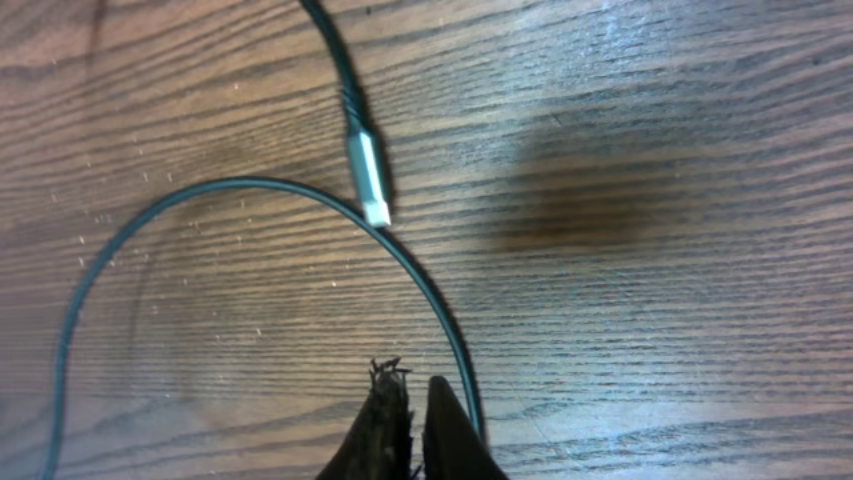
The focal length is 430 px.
The TCP must translate sideways to align with the silver-tipped plug, by 19 mm to the left.
The silver-tipped plug lies ahead of the gripper tips, along the gripper axis, by 64 mm.
